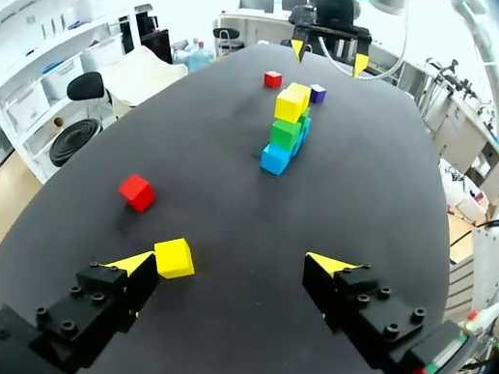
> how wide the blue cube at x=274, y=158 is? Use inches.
I'd estimate 1.3 in.
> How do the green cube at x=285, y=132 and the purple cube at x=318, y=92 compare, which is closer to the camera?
The green cube is in front.
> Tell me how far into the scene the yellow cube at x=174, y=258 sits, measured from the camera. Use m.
It's 0.173 m away.
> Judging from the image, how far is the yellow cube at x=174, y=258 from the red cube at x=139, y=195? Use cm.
It's about 9.1 cm.
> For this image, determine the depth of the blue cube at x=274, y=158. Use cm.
Maybe 25.1 cm.
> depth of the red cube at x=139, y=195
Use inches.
Roughly 8.7 in from the viewpoint.
